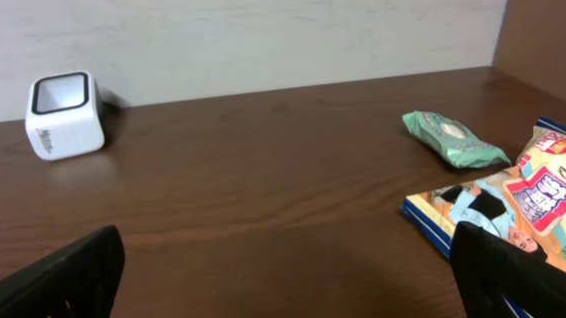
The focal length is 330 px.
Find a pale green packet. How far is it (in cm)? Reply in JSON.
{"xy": [468, 152], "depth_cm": 36.7}
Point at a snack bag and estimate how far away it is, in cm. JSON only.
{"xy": [535, 204], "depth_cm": 29.1}
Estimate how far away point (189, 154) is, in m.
0.445
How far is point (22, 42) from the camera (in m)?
0.513
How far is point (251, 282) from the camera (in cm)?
27.3
